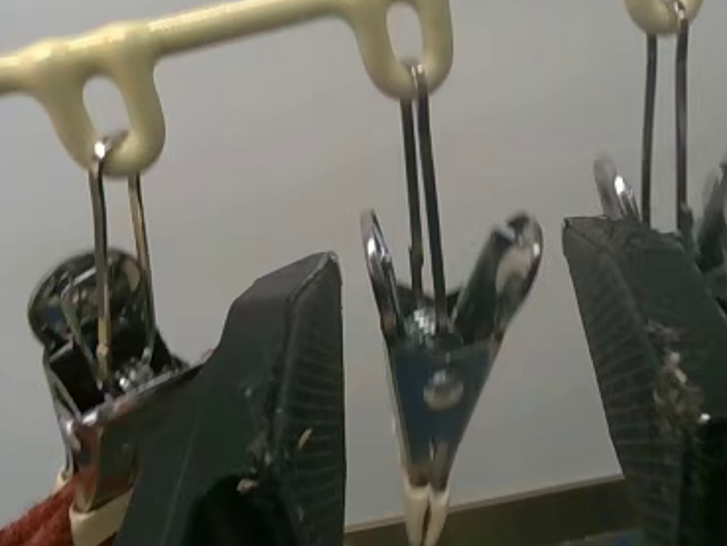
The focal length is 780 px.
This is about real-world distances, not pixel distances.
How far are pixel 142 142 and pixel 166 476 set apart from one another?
0.090 meters

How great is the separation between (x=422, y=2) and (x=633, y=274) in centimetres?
8.9

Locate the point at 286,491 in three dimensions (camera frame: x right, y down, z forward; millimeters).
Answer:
(-7, 19, 71)

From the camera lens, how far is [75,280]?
0.154 metres

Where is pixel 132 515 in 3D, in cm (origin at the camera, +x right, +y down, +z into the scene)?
(-2.0, 2.1, 6.9)

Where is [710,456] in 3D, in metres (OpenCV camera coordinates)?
(0.030, 0.016, 0.066)

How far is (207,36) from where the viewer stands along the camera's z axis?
14.4 centimetres

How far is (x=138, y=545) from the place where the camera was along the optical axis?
69mm

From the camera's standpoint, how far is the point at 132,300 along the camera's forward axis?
0.493 feet

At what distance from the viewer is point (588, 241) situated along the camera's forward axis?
10.0 centimetres

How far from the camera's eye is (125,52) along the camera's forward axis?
139 millimetres

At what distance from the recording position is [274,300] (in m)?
0.092

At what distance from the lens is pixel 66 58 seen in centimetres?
13.7

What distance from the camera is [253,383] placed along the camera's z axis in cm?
7.7
